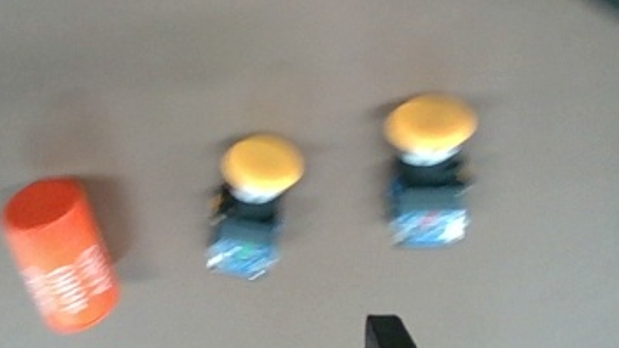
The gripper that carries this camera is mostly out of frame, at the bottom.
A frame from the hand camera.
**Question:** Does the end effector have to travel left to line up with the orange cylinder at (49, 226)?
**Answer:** yes

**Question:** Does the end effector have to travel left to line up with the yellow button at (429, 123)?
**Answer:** no

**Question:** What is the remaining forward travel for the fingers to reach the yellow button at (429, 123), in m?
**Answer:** 0.172 m in the pointing direction.

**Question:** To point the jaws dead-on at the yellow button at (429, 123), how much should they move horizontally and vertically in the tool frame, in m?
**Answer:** Move the gripper 0.117 m right and 0.025 m up.

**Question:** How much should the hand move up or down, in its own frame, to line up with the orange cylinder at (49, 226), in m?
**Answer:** Move 0.036 m down.

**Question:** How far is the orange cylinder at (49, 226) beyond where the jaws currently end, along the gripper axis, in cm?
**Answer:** 19.8 cm or so.

